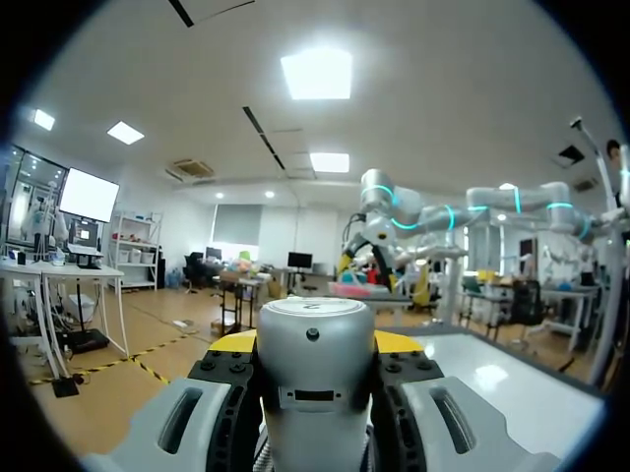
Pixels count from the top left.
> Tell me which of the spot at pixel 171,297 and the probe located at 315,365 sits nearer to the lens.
The probe located at 315,365.
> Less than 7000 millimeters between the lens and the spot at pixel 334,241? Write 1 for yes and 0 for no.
1
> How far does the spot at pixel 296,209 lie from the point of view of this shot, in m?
4.993 meters.
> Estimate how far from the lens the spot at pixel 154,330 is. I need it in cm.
167.4 centimeters.
